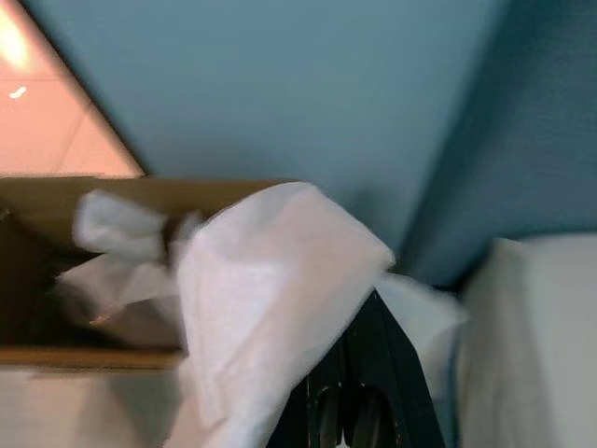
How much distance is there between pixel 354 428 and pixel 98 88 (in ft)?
1.784

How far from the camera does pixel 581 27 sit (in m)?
0.255

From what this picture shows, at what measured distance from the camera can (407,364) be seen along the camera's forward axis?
0.231 ft

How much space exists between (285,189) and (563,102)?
0.310 meters

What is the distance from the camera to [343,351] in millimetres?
73

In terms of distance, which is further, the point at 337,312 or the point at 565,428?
the point at 565,428

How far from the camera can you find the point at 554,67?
0.915ft

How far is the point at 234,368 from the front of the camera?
6.8 centimetres

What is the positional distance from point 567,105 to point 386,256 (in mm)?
317

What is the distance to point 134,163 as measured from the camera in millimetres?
613

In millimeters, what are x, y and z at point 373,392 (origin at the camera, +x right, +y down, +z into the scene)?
(14, 31, 67)

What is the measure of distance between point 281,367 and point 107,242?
50.0cm

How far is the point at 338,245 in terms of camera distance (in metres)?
0.082

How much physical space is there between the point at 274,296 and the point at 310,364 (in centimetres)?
1.4

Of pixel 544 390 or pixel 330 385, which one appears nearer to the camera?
pixel 330 385

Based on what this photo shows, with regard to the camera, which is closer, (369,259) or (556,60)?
(369,259)

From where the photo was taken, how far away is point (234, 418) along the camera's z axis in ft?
0.208

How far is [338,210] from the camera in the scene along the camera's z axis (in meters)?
0.094

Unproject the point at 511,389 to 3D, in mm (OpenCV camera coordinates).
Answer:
(196, 156, 341)

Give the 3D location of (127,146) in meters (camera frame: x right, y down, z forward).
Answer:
(-0.261, -0.111, 0.575)

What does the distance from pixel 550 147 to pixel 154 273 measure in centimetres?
44.1
